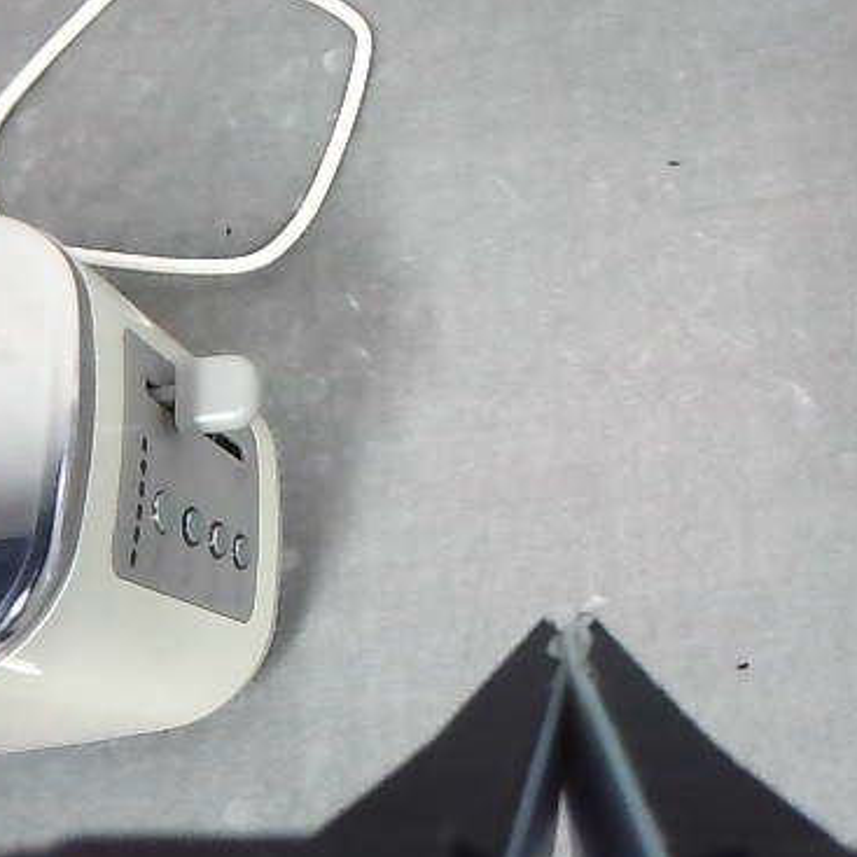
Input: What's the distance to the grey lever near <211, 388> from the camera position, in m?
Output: Roughly 0.354 metres from the viewpoint.
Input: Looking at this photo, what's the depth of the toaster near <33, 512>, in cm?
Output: Roughly 30.0 centimetres from the viewpoint.
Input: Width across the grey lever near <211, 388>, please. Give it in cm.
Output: About 3.5 centimetres across.
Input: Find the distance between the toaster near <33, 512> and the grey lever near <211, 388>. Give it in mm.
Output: They're about 73 millimetres apart.
